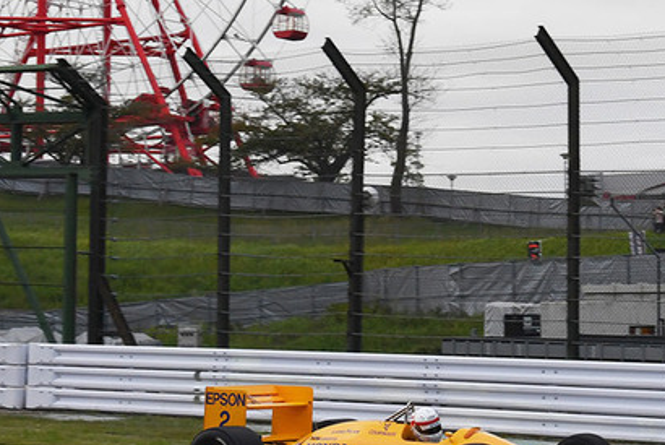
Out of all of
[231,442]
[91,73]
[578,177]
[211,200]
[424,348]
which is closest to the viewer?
[231,442]

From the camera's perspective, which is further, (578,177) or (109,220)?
(109,220)

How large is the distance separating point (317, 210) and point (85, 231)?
4.82 meters

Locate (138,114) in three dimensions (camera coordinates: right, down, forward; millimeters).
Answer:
(-2642, -1475, 19672)

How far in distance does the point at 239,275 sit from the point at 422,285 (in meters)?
2.08

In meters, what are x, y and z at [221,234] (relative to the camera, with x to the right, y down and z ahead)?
(-1.26, 0.14, 16.38)

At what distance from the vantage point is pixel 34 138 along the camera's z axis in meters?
19.4

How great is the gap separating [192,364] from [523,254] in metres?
3.80

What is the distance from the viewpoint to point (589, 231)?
14.5 metres

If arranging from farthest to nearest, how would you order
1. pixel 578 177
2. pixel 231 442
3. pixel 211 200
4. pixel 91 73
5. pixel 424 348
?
pixel 91 73 > pixel 424 348 > pixel 211 200 > pixel 578 177 > pixel 231 442

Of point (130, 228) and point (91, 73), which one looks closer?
point (130, 228)

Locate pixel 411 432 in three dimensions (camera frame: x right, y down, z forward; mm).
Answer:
(521, 1389, 9410)

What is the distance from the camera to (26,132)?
1942 centimetres

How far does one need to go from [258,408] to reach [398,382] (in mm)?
4117

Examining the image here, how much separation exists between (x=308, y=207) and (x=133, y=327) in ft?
19.4

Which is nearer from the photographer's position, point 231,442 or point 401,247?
point 231,442

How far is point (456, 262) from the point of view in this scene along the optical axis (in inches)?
614

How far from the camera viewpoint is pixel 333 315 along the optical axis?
16.8 m

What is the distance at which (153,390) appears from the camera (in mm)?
15806

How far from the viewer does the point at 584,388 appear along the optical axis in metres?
13.2

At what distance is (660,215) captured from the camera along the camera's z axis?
14.1 m

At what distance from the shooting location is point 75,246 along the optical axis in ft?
60.3

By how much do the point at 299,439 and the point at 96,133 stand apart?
8626mm
